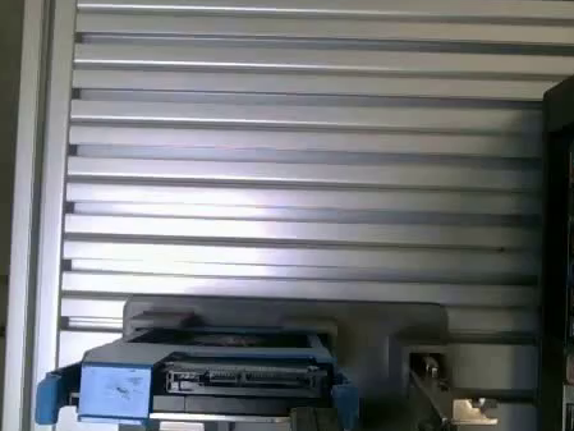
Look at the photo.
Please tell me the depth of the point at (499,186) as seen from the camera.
Its depth is about 35.1cm.

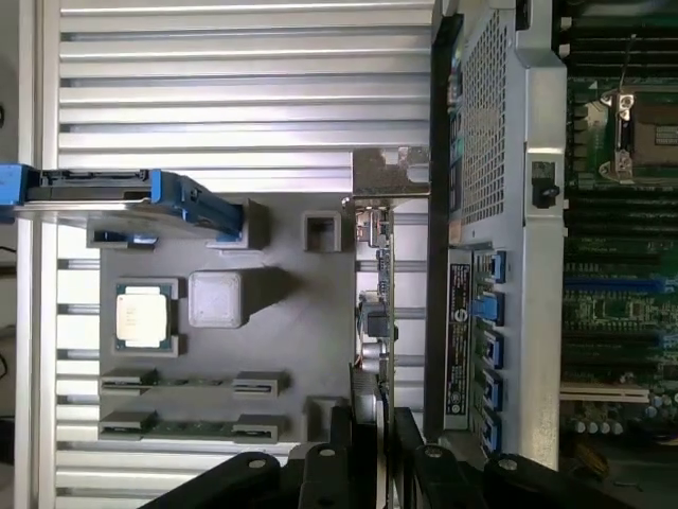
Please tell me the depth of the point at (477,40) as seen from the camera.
Its depth is about 25.3cm.

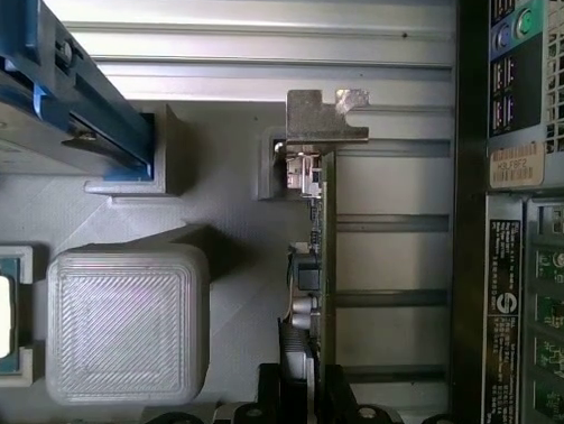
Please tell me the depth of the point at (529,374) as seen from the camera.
Its depth is about 21.8cm.

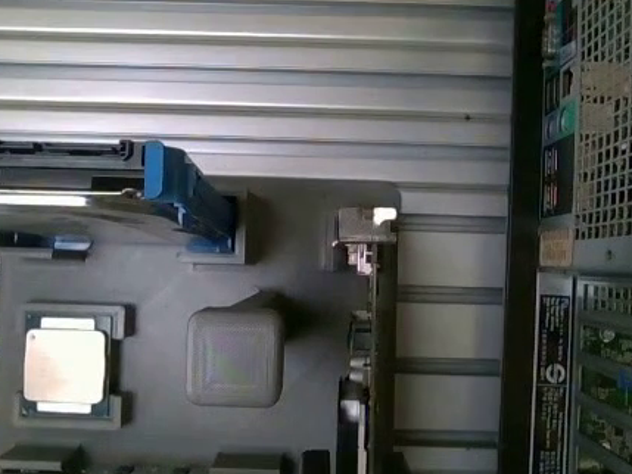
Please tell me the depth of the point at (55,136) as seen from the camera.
Its depth is about 32.8cm.

